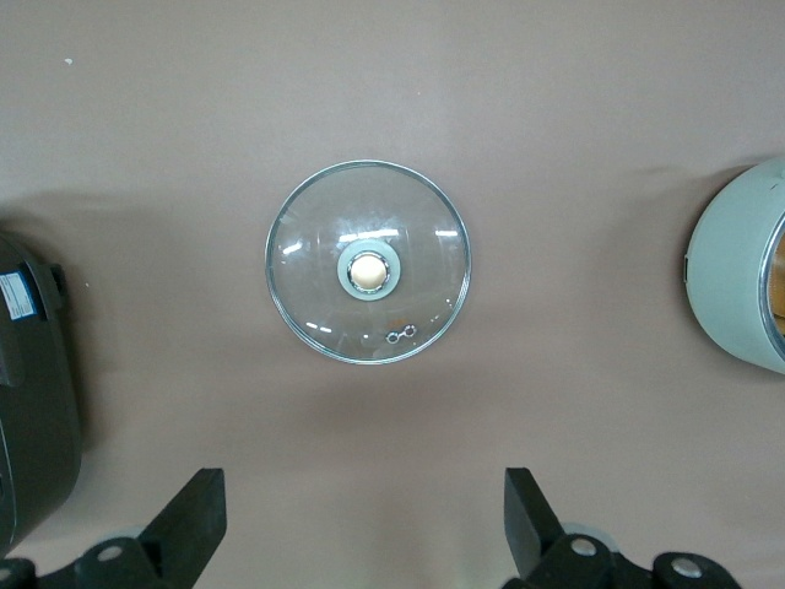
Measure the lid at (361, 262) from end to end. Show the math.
Actual span ~ 23.7 cm
Endpoints: (266, 262), (470, 262)
Span in pixels = 470 - 266 = 204 px
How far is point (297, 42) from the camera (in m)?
0.516
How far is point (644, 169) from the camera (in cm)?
55.1
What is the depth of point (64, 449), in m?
0.512
